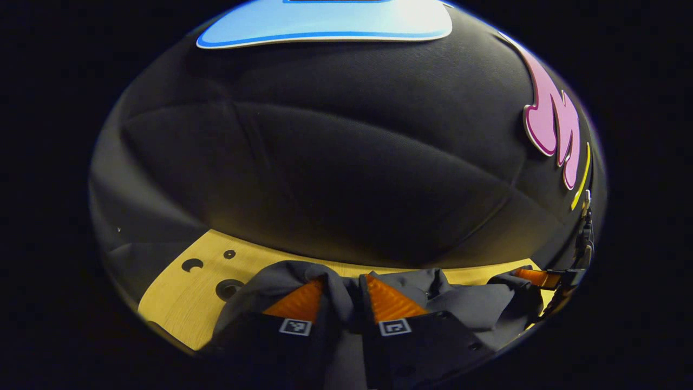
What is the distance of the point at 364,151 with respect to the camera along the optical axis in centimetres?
13.3

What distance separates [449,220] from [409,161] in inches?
4.15

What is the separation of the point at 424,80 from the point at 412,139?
0.181ft

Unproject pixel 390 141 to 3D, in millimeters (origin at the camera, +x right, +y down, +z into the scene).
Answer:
(34, -50, 125)

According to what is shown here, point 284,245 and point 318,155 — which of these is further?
point 284,245

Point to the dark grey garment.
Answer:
(471,309)

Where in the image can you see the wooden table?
(178, 303)

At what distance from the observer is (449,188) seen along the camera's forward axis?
149 millimetres

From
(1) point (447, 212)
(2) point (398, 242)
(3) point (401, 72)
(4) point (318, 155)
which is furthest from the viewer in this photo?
(2) point (398, 242)

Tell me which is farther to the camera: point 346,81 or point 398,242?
point 398,242

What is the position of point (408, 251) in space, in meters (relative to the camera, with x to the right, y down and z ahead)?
(0.090, 0.086, 0.231)

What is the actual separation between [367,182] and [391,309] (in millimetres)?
117

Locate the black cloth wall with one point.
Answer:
(346, 179)

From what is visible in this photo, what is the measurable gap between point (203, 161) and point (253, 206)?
0.091 m

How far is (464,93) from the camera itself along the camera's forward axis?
88 millimetres

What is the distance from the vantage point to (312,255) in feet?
0.880

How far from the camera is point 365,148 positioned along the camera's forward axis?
13.0 cm

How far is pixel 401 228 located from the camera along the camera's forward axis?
0.194 meters

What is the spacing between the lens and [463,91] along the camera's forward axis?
0.286ft

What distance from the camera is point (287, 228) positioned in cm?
21.6
